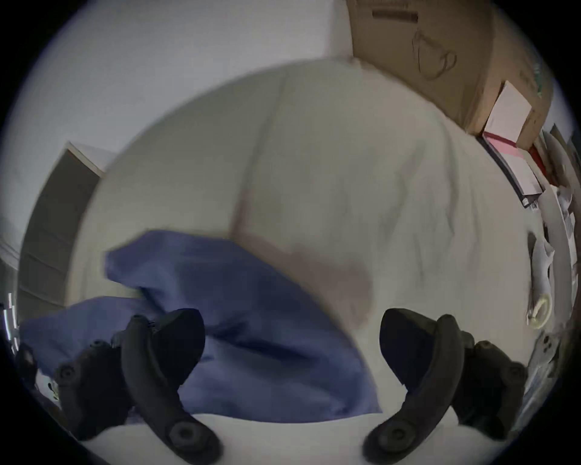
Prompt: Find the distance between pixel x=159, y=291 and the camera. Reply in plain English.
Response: The depth of pixel x=159, y=291 is 14.6 cm.

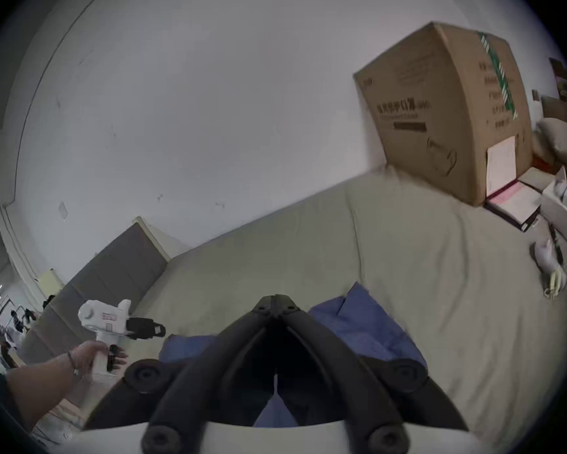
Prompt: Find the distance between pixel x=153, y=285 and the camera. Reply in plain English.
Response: The depth of pixel x=153, y=285 is 88.2 cm.

